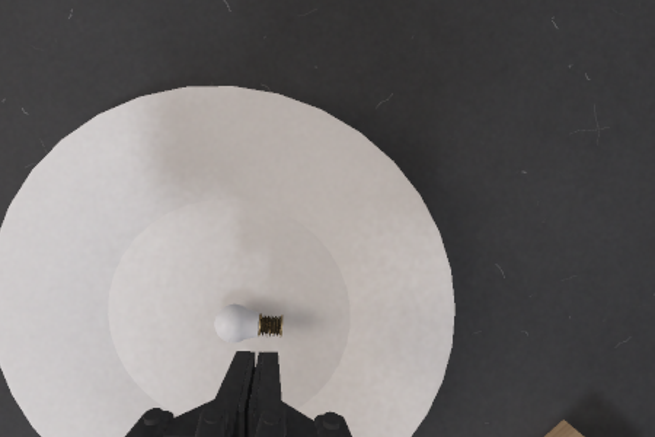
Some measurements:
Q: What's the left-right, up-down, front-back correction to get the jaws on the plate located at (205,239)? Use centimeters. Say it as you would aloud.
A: Three centimetres left; four centimetres up; five centimetres forward.
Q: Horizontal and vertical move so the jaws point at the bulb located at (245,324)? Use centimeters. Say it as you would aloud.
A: One centimetre left; zero centimetres up.
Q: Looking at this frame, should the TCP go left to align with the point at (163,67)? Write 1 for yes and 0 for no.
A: 1
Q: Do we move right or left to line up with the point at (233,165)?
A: Left.
